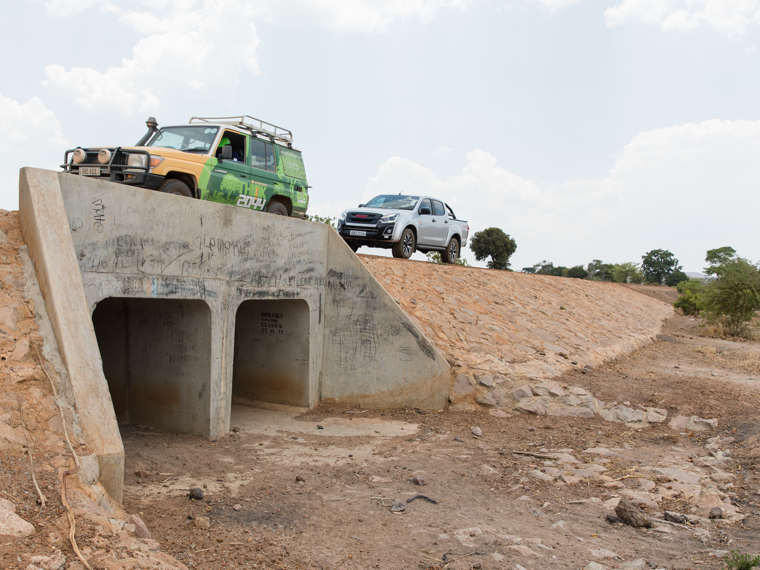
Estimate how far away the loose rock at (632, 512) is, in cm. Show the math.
Endpoints: (618, 502), (650, 527)
Real span: about 38.9 cm
Apparent span = sqrt((650 - 618)^2 + (527 - 502)^2) = 41 px
Focal length: about 600 px
Depth = focal length * real span / apparent span = 600 * 38.9 / 41 = 569.3 cm
